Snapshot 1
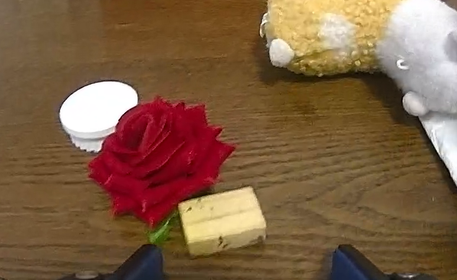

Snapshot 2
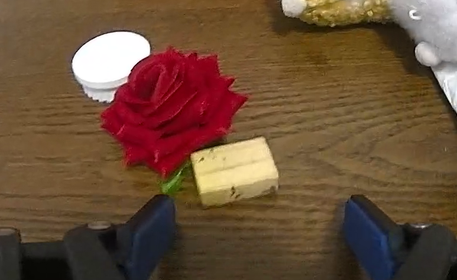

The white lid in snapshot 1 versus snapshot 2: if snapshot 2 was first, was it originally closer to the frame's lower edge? no
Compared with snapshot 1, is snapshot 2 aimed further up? no
